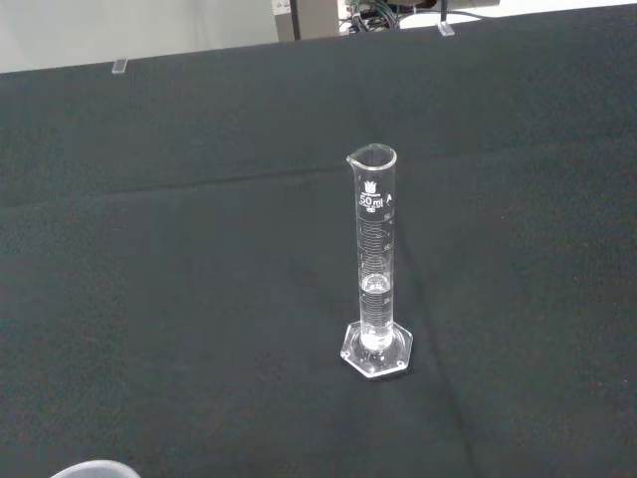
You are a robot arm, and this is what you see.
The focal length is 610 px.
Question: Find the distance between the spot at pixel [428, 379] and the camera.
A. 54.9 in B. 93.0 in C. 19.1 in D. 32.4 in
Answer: C. 19.1 in

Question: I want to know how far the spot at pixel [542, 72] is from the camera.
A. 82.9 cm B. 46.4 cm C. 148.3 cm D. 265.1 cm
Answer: A. 82.9 cm

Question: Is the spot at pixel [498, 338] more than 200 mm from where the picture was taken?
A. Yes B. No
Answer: A. Yes

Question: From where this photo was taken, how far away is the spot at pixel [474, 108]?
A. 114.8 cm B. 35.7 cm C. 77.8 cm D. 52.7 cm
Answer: C. 77.8 cm

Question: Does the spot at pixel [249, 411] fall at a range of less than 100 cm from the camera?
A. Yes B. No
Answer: A. Yes

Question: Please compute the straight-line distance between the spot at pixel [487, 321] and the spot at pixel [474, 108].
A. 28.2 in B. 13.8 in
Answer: B. 13.8 in

